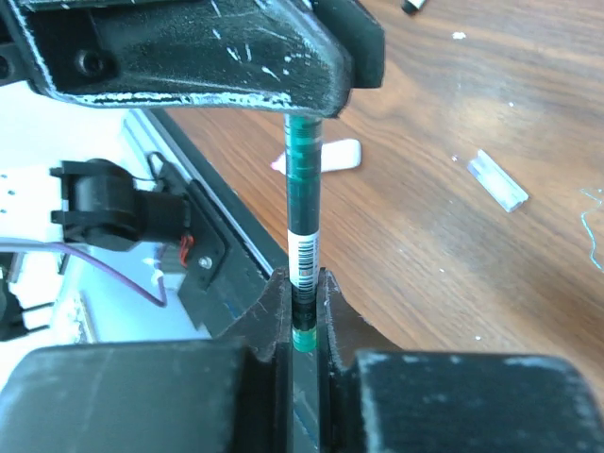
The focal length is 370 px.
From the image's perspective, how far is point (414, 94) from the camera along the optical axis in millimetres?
282

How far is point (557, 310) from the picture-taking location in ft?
0.694

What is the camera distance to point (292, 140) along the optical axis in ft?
0.307

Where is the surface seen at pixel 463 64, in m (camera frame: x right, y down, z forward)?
(0.108, -0.117, 0.257)

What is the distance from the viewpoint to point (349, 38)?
7.7cm

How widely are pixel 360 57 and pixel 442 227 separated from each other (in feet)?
0.668

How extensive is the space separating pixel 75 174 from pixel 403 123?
1.030 ft

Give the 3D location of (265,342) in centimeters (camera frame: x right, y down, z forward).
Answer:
(-0.9, 2.3, 7.8)

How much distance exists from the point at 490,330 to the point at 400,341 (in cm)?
6.5

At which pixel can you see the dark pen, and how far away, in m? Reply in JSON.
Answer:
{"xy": [304, 189], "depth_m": 0.101}

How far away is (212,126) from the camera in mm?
466

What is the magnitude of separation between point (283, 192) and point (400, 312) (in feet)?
0.545

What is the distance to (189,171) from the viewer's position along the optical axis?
49.2 cm

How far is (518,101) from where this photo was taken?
9.16 inches

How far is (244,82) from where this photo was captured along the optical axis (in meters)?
0.083

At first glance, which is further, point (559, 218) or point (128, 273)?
point (128, 273)

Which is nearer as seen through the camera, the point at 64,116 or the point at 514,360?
the point at 514,360

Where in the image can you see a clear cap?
[497, 179]

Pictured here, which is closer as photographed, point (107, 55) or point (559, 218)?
point (107, 55)
